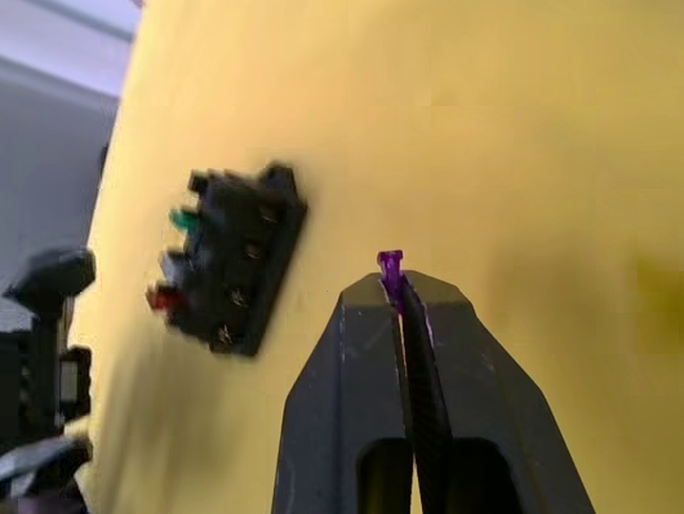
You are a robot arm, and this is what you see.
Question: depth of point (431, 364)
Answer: About 71 millimeters

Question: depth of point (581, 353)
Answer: About 92 millimeters

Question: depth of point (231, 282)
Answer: About 187 millimeters

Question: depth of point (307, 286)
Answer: About 177 millimeters

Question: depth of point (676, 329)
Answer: About 81 millimeters

